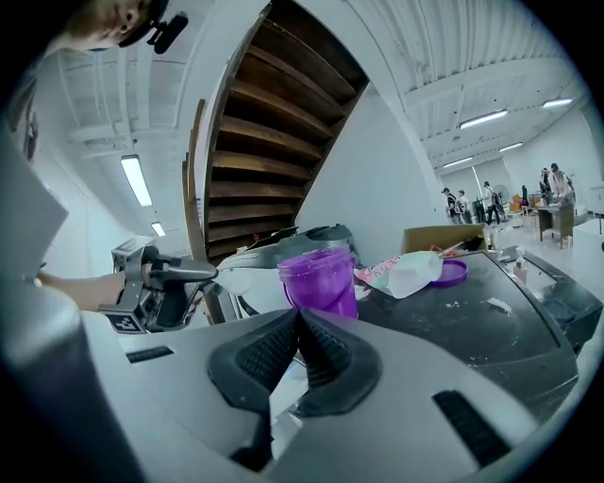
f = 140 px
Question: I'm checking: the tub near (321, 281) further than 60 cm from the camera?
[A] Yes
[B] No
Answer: [B] No

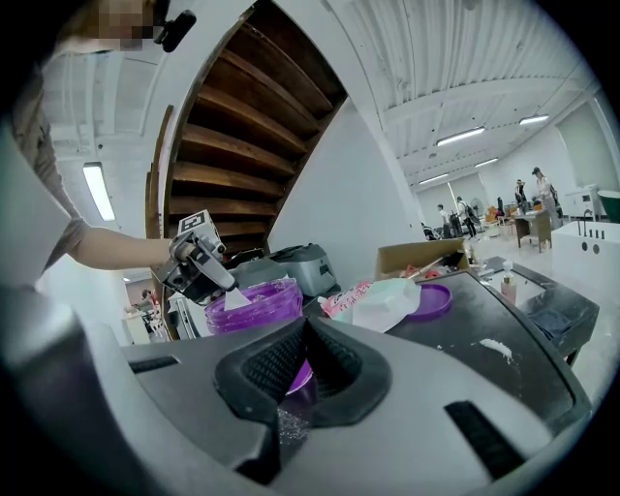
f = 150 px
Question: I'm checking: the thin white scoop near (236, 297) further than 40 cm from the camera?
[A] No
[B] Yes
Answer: [A] No

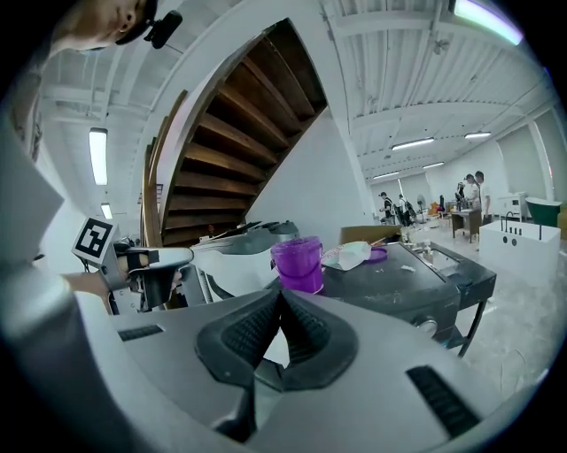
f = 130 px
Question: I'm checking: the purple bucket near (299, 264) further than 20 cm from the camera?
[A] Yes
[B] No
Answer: [A] Yes

